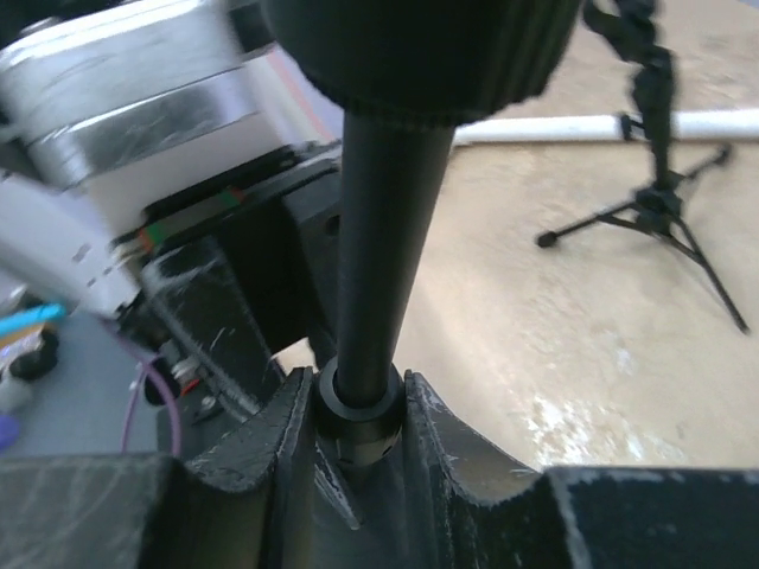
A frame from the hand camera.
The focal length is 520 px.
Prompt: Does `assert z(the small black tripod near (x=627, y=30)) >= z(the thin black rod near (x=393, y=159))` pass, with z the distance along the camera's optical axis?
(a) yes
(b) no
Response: (a) yes

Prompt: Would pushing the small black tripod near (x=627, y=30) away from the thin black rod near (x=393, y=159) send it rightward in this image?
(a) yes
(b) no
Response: (a) yes

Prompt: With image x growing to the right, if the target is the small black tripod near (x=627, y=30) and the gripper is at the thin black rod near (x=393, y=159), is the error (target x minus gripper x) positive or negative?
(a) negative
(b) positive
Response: (b) positive

